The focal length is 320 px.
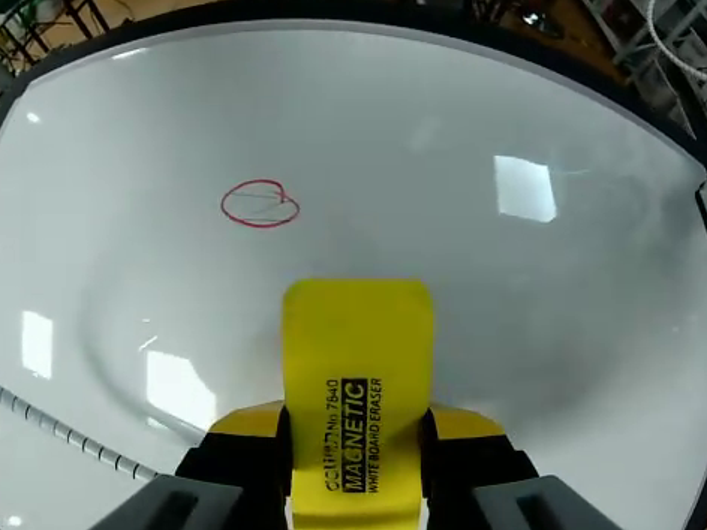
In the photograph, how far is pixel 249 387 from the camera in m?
0.132

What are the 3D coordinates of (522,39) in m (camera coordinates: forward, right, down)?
(0.189, 0.142, -0.193)

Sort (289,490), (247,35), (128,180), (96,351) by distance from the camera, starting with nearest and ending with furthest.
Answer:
(289,490) → (96,351) → (128,180) → (247,35)

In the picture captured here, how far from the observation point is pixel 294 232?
0.483ft

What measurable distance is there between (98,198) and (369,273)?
0.174 meters

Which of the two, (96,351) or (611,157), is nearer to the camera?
(96,351)

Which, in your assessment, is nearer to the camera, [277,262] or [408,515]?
[408,515]

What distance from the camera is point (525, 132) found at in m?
0.167

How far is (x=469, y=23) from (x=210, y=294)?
0.272 meters

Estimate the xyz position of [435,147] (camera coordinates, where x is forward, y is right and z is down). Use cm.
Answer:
(16.0, 4.4, -6.4)

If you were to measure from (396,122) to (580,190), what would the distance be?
0.126m

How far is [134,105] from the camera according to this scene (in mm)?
161

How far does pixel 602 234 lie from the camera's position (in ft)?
0.510

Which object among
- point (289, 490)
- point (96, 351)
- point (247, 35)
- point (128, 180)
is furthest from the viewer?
point (247, 35)

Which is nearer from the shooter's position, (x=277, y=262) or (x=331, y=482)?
(x=331, y=482)

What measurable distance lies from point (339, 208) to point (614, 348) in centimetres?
18.6

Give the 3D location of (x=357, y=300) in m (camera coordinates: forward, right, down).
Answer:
(0.093, 0.001, 0.010)

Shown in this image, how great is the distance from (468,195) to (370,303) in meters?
0.096

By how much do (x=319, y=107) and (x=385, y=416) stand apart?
157 mm

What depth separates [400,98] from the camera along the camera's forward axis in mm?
166

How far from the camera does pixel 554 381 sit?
0.137 meters

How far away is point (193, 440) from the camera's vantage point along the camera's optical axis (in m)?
0.124

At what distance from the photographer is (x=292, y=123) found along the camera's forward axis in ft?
0.524
